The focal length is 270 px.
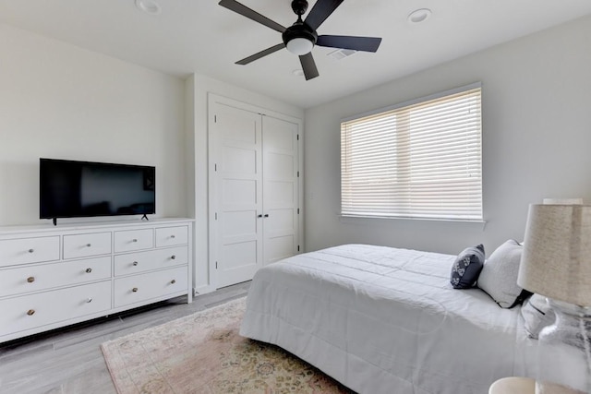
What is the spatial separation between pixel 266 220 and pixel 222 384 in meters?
2.57

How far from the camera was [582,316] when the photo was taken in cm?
77

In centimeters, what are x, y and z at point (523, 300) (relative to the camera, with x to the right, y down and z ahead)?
(113, 51, 134)

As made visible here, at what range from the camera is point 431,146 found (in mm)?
3223

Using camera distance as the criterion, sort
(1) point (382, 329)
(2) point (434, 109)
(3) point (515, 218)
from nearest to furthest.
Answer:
(1) point (382, 329)
(3) point (515, 218)
(2) point (434, 109)

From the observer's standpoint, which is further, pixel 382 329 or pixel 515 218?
pixel 515 218

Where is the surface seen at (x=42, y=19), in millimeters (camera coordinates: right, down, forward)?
(-2192, -1539, 2355)

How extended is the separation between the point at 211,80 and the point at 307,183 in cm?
216

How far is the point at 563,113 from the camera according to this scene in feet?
7.97

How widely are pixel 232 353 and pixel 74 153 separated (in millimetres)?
2510

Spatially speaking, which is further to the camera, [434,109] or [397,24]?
[434,109]

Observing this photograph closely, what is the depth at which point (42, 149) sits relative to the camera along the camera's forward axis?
8.52ft

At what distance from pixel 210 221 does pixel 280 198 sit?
4.08ft

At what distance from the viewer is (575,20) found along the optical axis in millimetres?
2373

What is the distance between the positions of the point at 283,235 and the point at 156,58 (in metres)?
2.91

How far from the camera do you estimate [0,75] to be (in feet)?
7.91

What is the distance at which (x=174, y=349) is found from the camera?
82.8 inches

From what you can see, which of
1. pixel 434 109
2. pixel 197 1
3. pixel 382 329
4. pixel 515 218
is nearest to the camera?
pixel 382 329

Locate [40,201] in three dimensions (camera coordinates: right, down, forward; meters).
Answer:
(-2.27, 0.04, 2.41)

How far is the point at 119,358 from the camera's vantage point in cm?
197

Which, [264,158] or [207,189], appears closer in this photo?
[207,189]

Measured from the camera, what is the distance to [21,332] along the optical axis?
2.13 metres

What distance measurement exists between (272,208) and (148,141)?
1.92m
